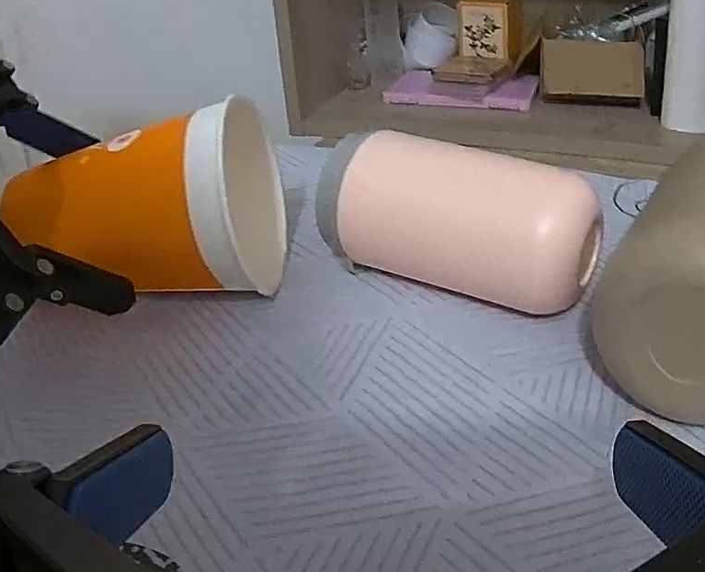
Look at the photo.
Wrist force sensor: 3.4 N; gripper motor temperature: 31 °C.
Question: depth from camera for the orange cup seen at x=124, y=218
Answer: approx. 0.273 metres

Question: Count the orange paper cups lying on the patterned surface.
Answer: There is one orange paper cup.

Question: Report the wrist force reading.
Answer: The wrist force reading is 3.4 N.

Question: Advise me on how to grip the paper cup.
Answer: Gently, without crushing its sides.

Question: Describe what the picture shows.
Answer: A gripper's fingers reach over a light patterned surface where an orange paper cup and a pink container lie on their sides beside a taupe object, with a cluttered wooden shelf behind.

